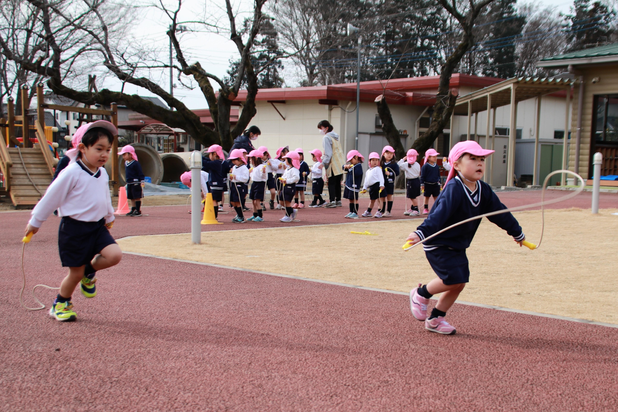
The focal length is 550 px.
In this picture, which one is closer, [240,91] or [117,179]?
[117,179]

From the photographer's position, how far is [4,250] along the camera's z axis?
7.94 metres

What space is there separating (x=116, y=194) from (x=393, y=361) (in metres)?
16.2

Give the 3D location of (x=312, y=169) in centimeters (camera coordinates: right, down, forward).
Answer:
(11, -107, 1631)

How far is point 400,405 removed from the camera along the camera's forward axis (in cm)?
290

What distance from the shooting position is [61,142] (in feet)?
157

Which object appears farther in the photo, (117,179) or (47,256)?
(117,179)

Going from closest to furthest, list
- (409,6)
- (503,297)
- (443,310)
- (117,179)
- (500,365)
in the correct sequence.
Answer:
(500,365) → (443,310) → (503,297) → (117,179) → (409,6)

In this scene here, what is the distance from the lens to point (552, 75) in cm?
4069

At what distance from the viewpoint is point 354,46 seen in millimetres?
40125

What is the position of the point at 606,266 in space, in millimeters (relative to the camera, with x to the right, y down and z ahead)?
(3571, 731, 6637)

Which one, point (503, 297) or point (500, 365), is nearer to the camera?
point (500, 365)

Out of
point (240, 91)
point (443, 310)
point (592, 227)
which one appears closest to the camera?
point (443, 310)

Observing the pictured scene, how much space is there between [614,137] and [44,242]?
788 inches

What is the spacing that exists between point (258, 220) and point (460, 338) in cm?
843

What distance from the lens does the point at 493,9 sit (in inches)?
1649

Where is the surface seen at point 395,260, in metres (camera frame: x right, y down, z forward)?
(1.13, 0.71, 7.24)

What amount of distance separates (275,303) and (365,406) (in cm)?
219

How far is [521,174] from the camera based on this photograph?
85.4 feet

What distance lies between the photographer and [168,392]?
3.05 metres

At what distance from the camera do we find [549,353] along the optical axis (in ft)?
12.1

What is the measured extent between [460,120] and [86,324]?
27563 millimetres

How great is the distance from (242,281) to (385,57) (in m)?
39.6
